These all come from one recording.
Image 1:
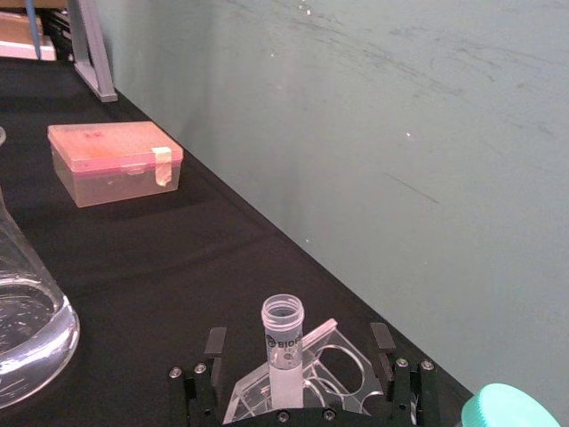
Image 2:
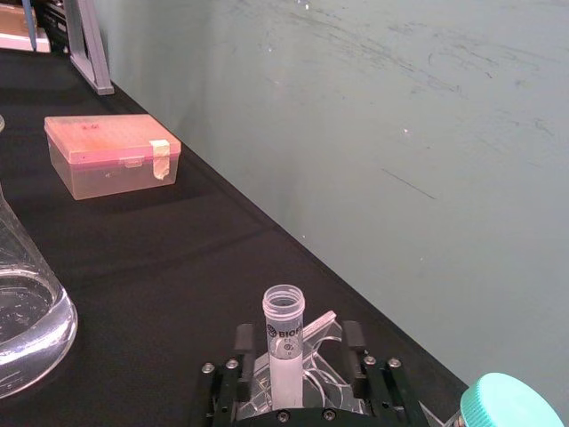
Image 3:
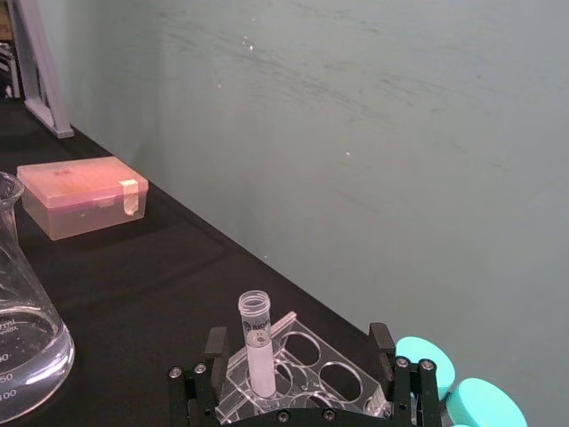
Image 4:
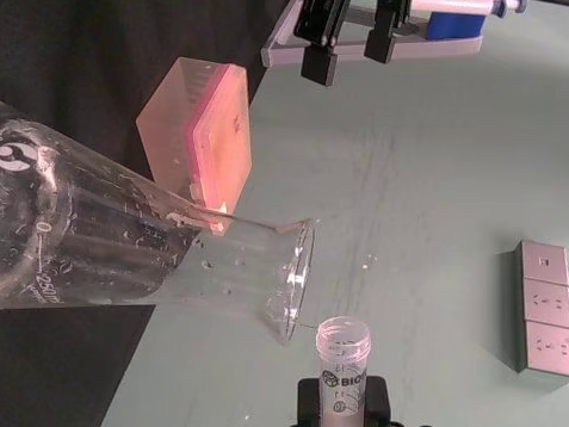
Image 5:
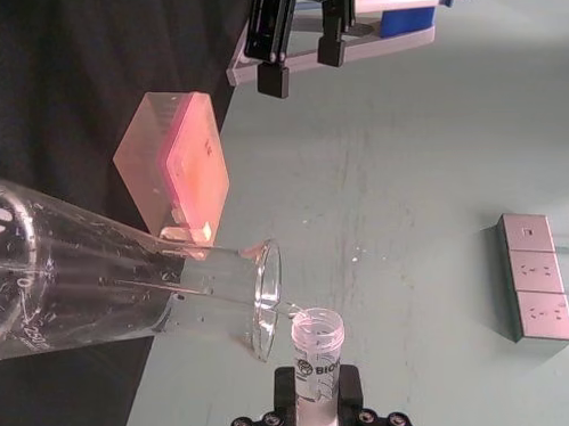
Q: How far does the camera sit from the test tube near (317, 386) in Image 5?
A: 14.6 centimetres
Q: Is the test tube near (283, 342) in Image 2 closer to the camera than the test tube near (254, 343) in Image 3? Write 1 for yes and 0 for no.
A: 1
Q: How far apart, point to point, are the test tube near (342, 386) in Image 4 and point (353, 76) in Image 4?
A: 109.3 centimetres
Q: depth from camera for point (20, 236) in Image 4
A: 14.5 centimetres
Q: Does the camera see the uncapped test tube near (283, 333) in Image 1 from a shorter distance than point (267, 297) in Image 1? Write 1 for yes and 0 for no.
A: 1
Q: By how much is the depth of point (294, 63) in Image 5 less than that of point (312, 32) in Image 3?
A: 10.9 centimetres
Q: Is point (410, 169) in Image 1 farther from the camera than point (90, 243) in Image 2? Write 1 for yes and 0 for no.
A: 1
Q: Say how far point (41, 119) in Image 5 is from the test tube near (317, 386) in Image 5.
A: 21.1 centimetres
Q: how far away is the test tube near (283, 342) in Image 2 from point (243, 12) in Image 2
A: 86.9 centimetres
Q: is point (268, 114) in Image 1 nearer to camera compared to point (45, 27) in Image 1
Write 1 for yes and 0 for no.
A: 1
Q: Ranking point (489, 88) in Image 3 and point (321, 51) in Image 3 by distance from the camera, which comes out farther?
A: point (321, 51) in Image 3
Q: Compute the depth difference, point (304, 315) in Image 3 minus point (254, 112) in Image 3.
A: -44.7 centimetres
